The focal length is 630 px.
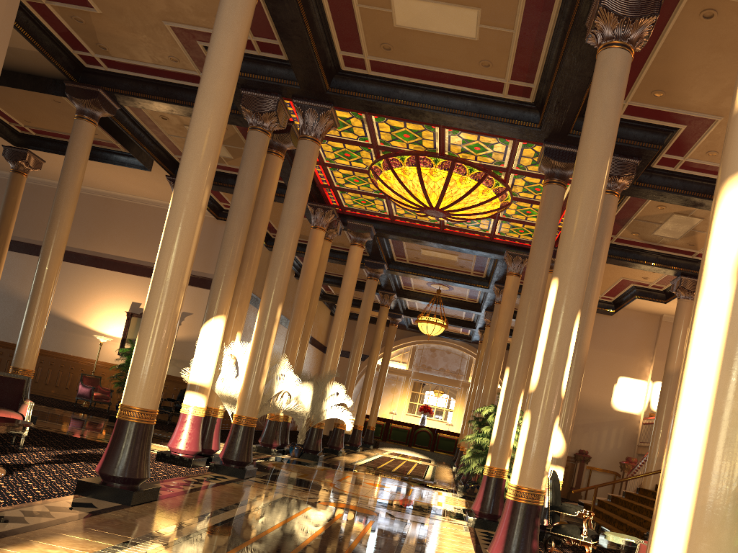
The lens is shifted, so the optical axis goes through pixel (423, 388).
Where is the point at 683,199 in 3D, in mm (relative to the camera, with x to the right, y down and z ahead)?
(4404, -3172, 10509)

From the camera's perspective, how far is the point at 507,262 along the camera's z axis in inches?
603

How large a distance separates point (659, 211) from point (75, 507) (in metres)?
10.9

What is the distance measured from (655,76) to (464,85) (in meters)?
2.61

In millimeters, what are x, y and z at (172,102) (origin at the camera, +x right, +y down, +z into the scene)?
(-4321, -4942, 10839)

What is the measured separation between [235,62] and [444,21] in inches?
109

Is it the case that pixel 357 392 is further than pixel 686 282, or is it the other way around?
pixel 357 392

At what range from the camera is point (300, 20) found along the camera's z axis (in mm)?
7739

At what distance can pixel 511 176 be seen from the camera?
38.3 feet

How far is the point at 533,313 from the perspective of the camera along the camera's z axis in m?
9.49

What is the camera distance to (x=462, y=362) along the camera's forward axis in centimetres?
3140

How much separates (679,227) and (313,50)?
26.0 ft

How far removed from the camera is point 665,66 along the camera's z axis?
7.69 metres

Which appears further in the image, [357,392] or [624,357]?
[357,392]

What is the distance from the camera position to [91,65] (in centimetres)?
1067

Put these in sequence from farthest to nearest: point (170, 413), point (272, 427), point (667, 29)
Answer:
point (170, 413), point (272, 427), point (667, 29)

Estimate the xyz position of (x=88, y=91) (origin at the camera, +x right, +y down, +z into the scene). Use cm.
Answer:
(-574, -509, 1076)

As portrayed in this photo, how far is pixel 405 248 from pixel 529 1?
11.0 meters

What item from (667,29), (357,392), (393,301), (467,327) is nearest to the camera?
(667,29)

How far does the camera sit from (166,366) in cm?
631

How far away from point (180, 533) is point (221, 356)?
5321mm

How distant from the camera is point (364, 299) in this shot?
18.8 m

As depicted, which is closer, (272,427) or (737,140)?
(737,140)
